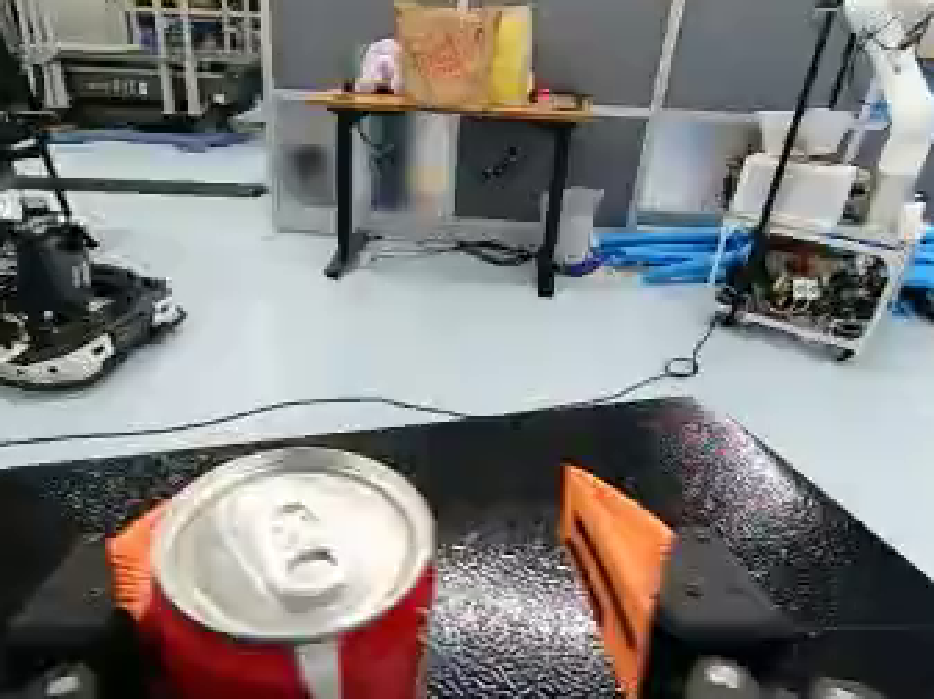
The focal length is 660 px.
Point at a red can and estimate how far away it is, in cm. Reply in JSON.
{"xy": [250, 656], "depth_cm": 11.7}
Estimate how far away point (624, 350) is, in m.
2.295
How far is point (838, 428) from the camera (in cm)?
191.1
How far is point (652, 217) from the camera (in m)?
3.045
